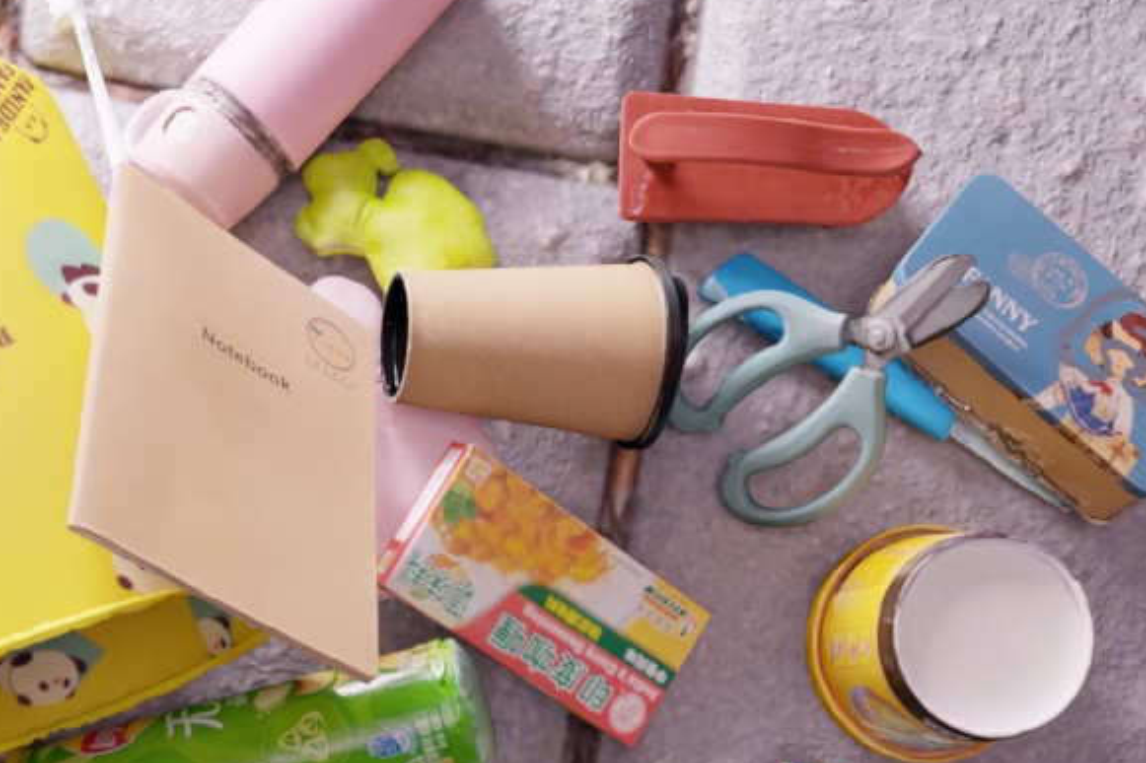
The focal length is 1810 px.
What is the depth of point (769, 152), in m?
0.856
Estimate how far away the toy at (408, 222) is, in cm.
88.6
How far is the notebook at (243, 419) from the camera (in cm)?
75.1
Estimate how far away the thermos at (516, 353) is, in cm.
85.0
